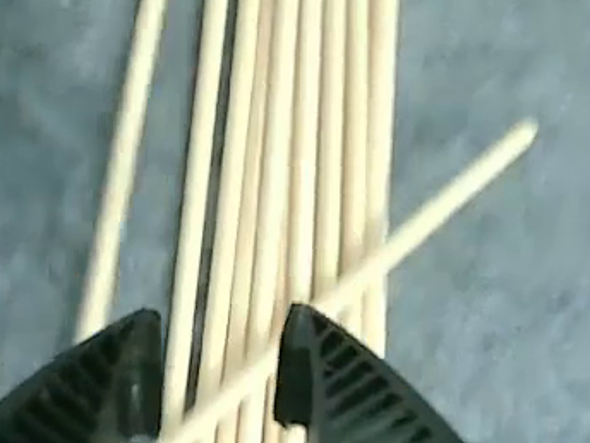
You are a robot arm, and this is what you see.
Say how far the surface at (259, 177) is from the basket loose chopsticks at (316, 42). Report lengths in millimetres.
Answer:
43 mm.
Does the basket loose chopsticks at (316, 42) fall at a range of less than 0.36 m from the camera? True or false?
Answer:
True.
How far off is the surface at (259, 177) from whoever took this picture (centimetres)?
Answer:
21.1 cm.
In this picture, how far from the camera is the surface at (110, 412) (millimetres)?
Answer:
109 mm.
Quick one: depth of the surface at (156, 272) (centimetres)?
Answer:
20.1 cm.
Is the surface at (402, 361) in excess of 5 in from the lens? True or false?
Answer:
True.
